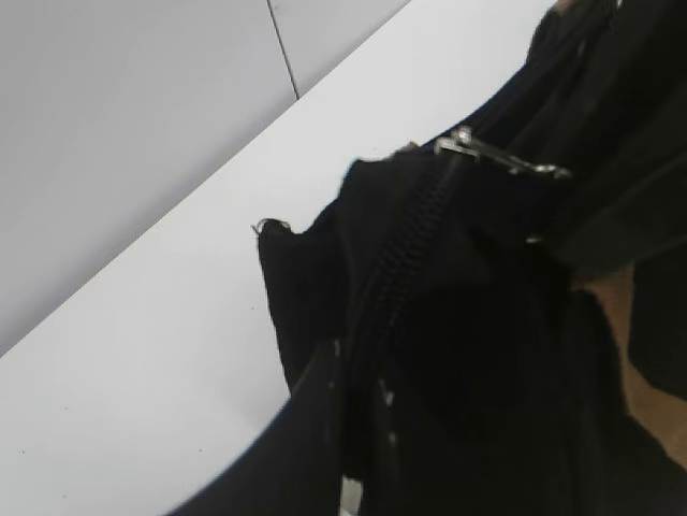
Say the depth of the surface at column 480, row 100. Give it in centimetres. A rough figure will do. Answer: 49 centimetres
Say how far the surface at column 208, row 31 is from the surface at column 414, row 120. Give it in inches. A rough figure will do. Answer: 8 inches
